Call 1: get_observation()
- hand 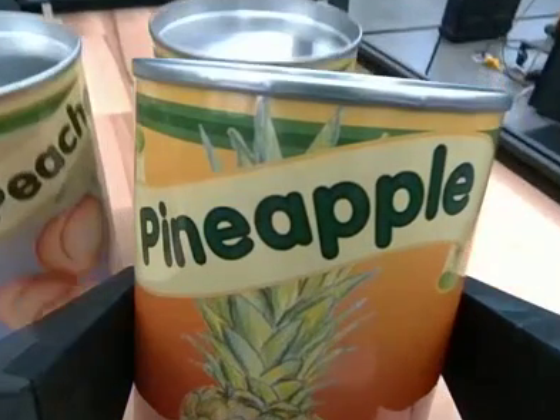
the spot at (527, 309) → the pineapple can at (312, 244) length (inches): 1.7
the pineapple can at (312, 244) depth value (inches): 2.7
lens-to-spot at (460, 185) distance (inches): 2.9
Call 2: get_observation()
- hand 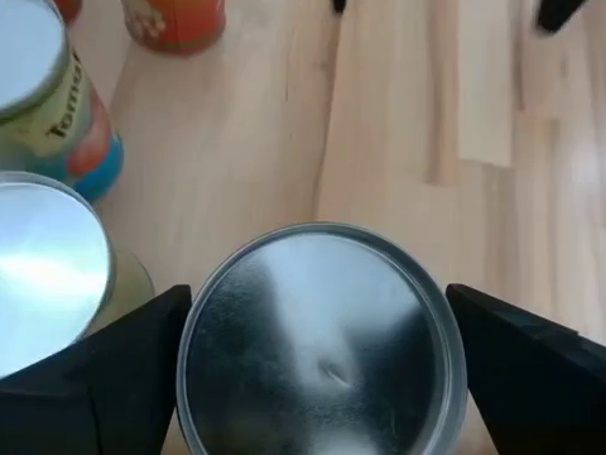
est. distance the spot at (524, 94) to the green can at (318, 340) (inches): 12.4
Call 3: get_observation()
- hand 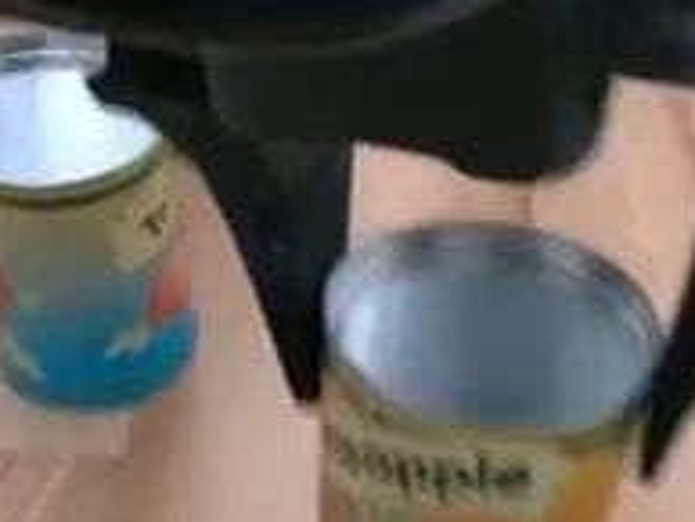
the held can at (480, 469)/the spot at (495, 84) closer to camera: spot at (495, 84)
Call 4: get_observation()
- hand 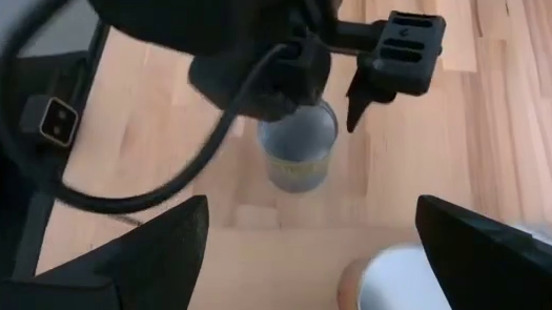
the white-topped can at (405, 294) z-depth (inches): 8.0
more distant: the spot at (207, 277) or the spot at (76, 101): spot at (76, 101)
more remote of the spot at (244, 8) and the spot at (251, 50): spot at (251, 50)
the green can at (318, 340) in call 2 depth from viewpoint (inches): 3.6
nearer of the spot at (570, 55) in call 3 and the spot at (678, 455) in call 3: spot at (570, 55) in call 3
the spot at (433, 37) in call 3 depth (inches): 5.2
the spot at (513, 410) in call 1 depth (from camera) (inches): 3.1
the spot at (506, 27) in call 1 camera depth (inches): 130.1
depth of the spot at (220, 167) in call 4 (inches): 15.1
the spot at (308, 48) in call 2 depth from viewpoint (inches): 11.7
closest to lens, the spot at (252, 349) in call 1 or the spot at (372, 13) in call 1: spot at (252, 349) in call 1
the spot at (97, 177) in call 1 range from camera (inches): 5.6
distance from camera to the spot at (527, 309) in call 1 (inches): 3.3
